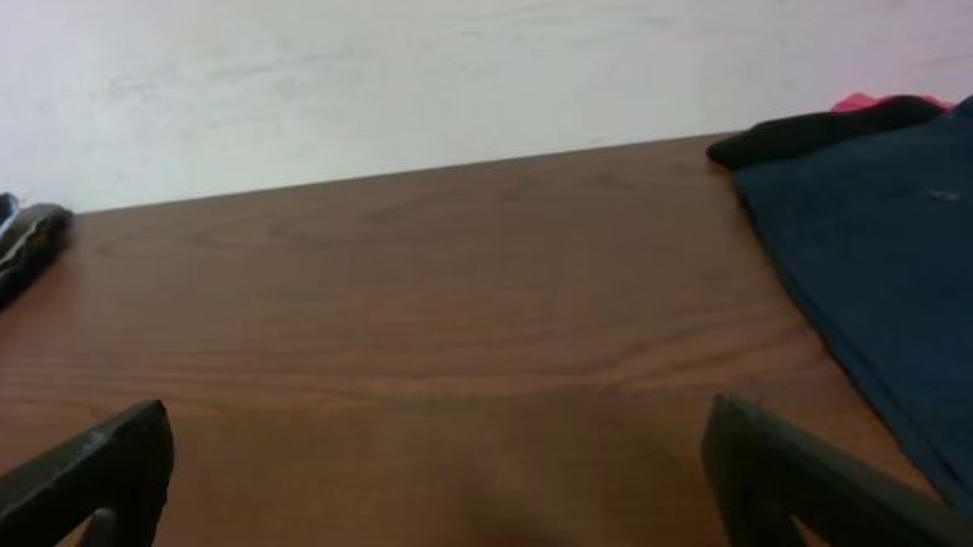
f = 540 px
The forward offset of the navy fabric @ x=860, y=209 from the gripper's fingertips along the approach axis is 0.280 m.
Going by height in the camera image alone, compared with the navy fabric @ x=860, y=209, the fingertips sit lower.
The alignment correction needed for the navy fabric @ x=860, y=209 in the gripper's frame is 0.295 m right and 0.062 m down.
